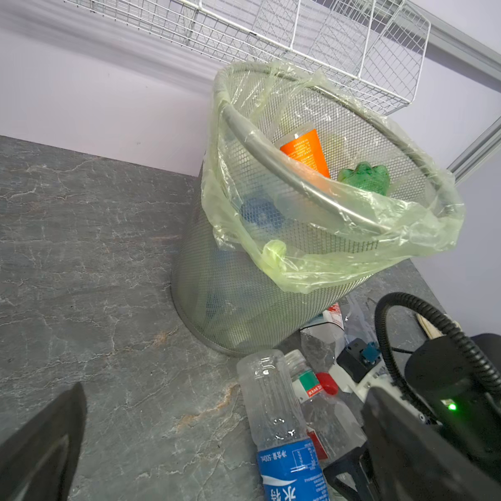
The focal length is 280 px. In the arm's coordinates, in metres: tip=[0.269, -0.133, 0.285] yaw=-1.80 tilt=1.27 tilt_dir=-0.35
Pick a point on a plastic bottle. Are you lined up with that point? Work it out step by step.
Plastic bottle: at (288, 463)
Spot straight below the gripper: (114, 500)
Offset right in the image ~ 0.169 m
Offset up in the image ~ 0.028 m
Image right, in the arm's axes = (cos(yaw), sin(yaw)) = (cos(-1.80), sin(-1.80)) = (-0.227, -0.974)
Image up, in the arm's axes = (-sin(yaw), cos(yaw)) = (0.974, -0.227)
Move = offset right * image right + offset up * image up = 0.169 * (-0.227, -0.974) + 0.028 * (0.974, -0.227) = (-0.011, -0.171) m
Target = tip + move = (0.269, -0.133) + (-0.011, -0.171) = (0.258, -0.304) m
Length of the move = sqrt((-0.011)**2 + (-0.171)**2) = 0.171 m
Lined up (within 0.02 m)? 0.171 >= 0.02, so no
